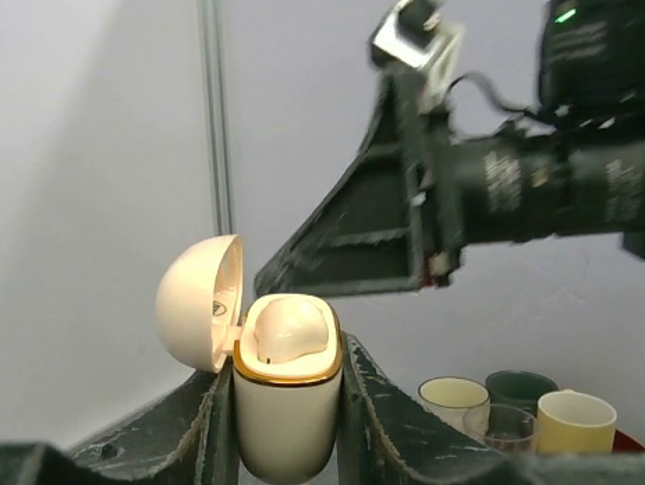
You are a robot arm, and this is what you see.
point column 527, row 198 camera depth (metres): 0.277
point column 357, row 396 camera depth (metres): 0.101
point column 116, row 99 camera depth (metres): 0.817
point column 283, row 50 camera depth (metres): 0.916
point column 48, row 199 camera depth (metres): 0.728
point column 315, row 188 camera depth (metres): 0.934
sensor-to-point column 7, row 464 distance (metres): 0.031
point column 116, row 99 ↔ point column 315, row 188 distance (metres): 0.342
